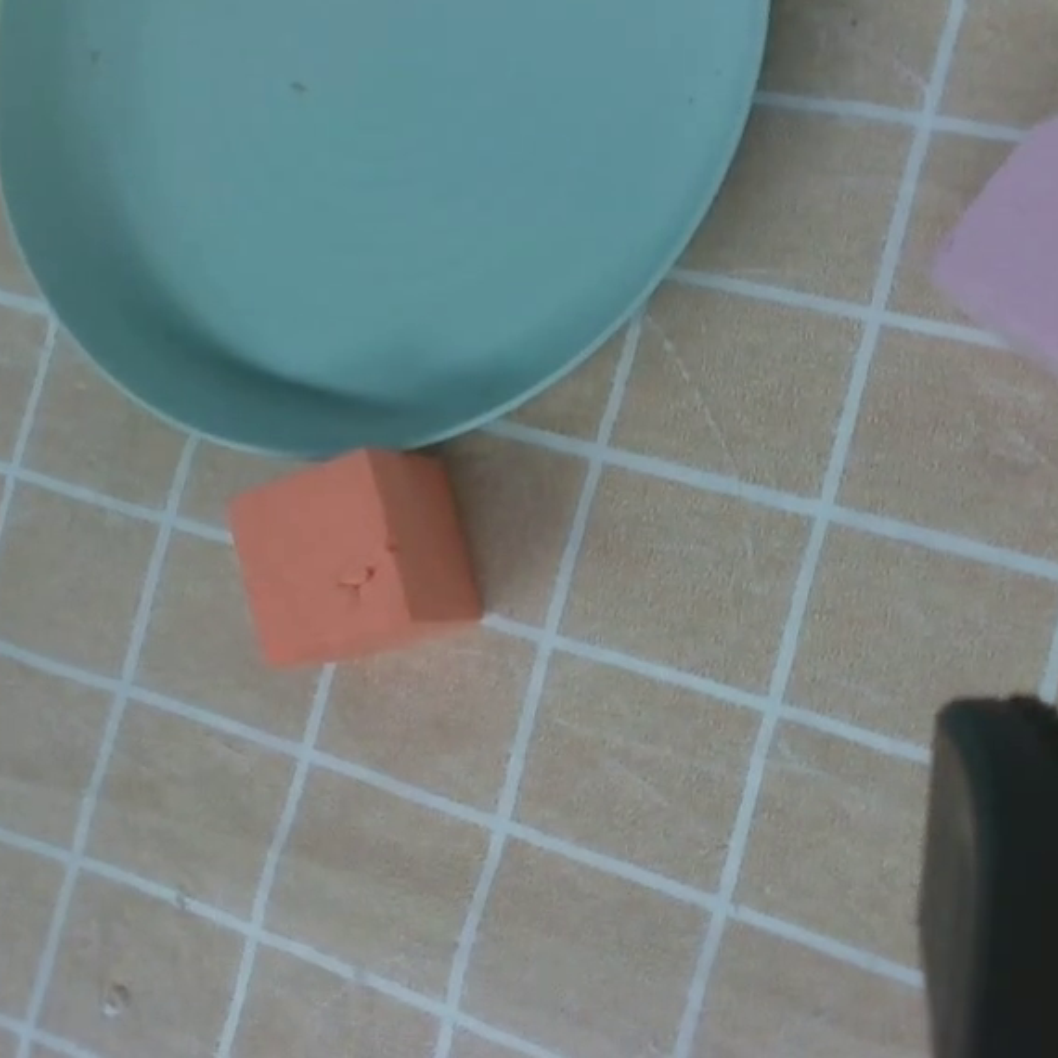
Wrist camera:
2.7 cm wide hole, the orange block at pixel (340, 531) pass or not

No.

Could you estimate how far the orange block at pixel (340, 531) is from the camera?

33.2 cm.

